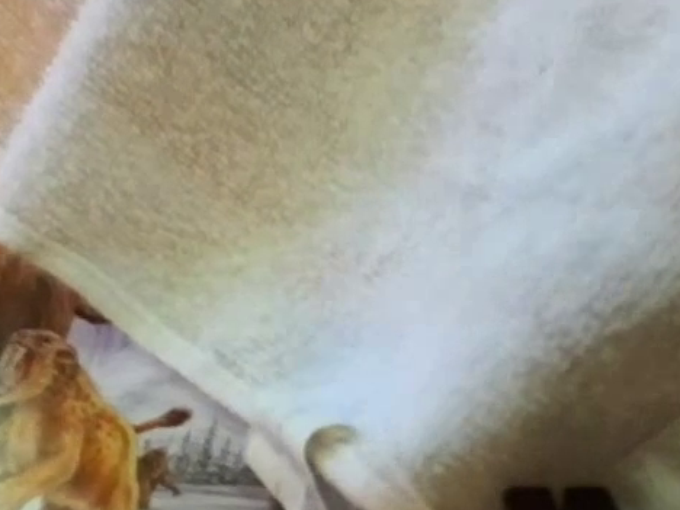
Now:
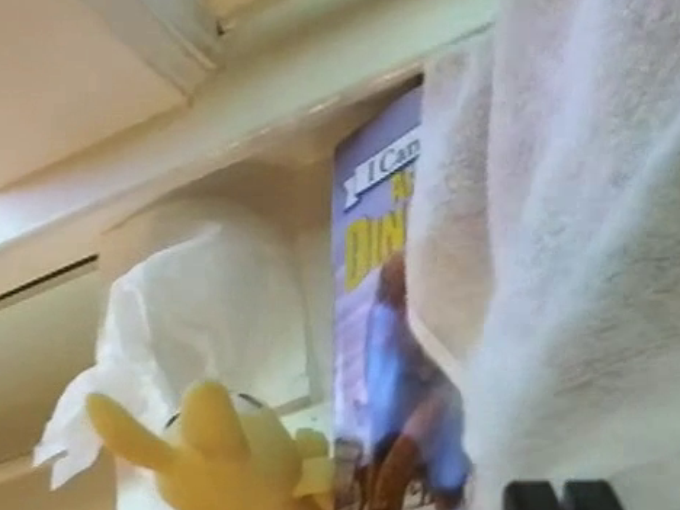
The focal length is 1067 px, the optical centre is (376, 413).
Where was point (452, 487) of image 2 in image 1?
out of view
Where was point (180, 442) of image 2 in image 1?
out of view
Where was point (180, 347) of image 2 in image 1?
out of view
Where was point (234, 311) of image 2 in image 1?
out of view
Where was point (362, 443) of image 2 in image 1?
out of view
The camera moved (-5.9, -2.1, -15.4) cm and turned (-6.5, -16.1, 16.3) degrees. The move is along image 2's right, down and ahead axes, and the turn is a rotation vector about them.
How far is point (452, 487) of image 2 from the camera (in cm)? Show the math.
Match in image 1: out of view, so can't triangulate
Depth by eye ≈ 37.9 cm
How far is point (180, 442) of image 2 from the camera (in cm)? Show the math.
Match in image 1: out of view, so can't triangulate
Depth by eye ≈ 37.9 cm
